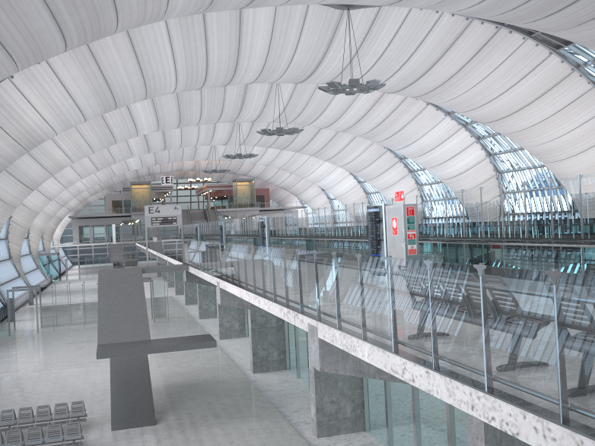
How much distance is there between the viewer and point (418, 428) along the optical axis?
56.4 ft

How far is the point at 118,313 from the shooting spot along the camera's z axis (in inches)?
947

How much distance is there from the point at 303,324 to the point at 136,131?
53.6 metres

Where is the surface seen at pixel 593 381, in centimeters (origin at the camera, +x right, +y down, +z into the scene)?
(188, 101, 420)

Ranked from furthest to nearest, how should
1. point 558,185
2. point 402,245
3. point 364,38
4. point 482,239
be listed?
point 364,38
point 482,239
point 402,245
point 558,185

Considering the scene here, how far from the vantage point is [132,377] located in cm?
2540

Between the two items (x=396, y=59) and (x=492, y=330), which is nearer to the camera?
(x=492, y=330)

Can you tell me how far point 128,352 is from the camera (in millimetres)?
20763

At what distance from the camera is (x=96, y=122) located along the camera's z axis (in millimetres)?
57239

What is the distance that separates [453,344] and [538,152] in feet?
170

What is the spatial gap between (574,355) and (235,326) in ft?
120

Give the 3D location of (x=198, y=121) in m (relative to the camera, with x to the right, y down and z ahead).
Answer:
(-9.30, -9.57, 63.74)

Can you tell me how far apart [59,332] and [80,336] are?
3.04 m

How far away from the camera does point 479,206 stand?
57.0 ft

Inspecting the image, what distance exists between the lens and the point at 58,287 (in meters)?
46.6

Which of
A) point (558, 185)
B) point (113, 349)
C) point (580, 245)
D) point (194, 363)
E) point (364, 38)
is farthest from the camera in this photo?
point (364, 38)

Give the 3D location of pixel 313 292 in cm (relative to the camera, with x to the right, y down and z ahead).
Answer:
(24, 106, 1031)

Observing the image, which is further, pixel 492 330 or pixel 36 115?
pixel 36 115

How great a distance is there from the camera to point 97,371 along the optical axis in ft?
106

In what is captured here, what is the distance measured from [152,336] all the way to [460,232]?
1105 inches

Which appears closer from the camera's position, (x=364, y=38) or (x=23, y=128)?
(x=23, y=128)

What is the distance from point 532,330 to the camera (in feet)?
15.8

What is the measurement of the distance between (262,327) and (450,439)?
623 inches
